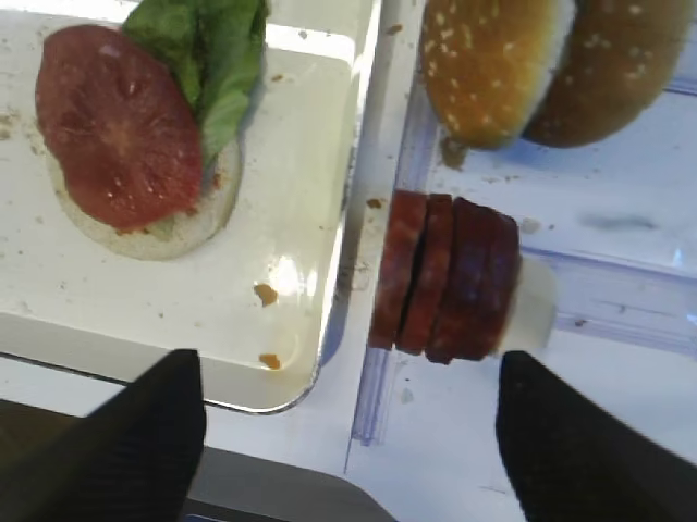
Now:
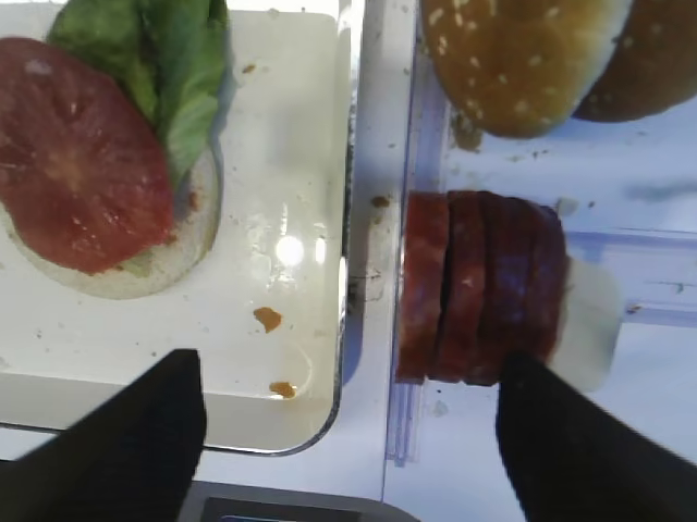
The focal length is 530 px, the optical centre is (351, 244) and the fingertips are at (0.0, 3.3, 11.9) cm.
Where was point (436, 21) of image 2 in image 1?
[429, 49]
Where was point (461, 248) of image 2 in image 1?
[433, 234]
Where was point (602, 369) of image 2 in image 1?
[539, 349]
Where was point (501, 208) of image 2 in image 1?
[470, 209]
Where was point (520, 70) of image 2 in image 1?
[485, 91]
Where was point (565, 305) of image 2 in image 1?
[515, 296]
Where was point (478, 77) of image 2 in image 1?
[457, 95]
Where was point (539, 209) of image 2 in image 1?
[502, 216]
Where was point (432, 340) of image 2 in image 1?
[401, 307]
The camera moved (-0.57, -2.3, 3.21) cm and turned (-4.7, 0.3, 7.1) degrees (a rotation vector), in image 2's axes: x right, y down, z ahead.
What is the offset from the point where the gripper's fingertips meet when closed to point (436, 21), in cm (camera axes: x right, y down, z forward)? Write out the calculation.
Match in image 1: (429, 49)
Lens distortion: small
With the camera's turn undone = (429, 49) rotated by (4.7, -0.3, -7.1) degrees = (401, -10)
Shift in x = 401 - 436 = -35 px
Pixels from centre = 401 - 351 = 50 px
Depth = (focal length * move right - pixels from centre * move ahead) / shift = (530 * (-0.57) - 50 * 3.21) / (-35) = (-302.1 - 160.5) / (-35) = -462.6 / (-35) = 13.2 cm
Right of the camera = (x - centre x) * depth / focal length = (436 - 351) * 13.2 / 530 = 2.1 cm
Down from the camera = (y - centre y) * depth / focal length = (21 - 244) * 13.2 / 530 = -5.6 cm
Offset = (right, down, depth) - fingertips = (2.1, -5.6, 13.2) - (0.0, 3.3, 11.9) = (2.1, -8.9, 1.3) cm
Would closing now pinch that exact spot? no
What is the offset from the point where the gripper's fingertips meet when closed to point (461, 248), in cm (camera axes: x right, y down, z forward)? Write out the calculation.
Match in image 1: (433, 234)
Lens distortion: small
With the camera's turn undone = (433, 234) rotated by (4.7, -0.3, -7.1) degrees = (426, 181)
Shift in y = 181 - 248 = -67 px
Pixels from centre = 181 - 244 = -63 px
Depth = (focal length * move down - pixels from centre * move ahead) / shift = (530 * (-2.3) - (-63) * 3.21) / (-67) = (-1219 - (-202.23)) / (-67) = -1016.77 / (-67) = 15.2 cm
Right of the camera = (x - centre x) * depth / focal length = (461 - 351) * 15.2 / 530 = 3.2 cm
Down from the camera = (y - centre y) * depth / focal length = (248 - 244) * 15.2 / 530 = 0.1 cm
Offset = (right, down, depth) - fingertips = (3.2, 0.1, 15.2) - (0.0, 3.3, 11.9) = (3.2, -3.2, 3.3) cm
Would closing now pinch that exact spot? no
